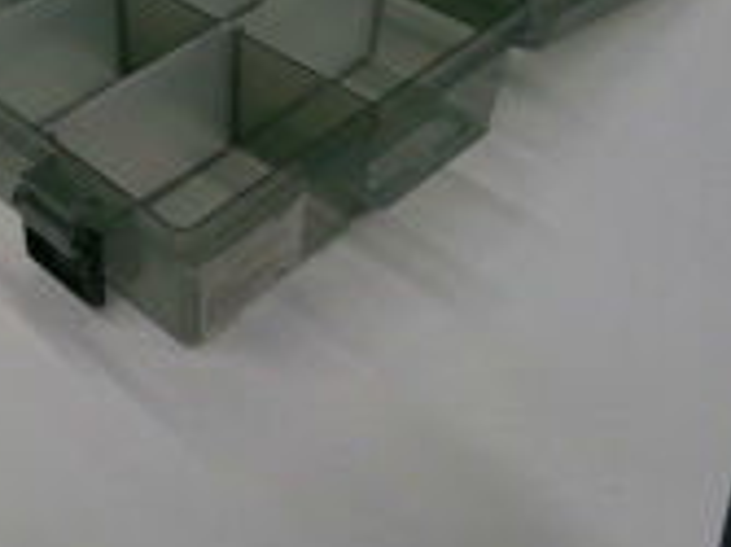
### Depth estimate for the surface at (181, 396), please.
0.220 meters, roughly.

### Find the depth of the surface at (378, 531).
About 0.202 meters.

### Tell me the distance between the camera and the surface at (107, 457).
Roughly 0.206 meters from the viewpoint.

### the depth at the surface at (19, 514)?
Maybe 0.193 meters.

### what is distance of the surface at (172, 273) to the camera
I'd say 0.210 meters.

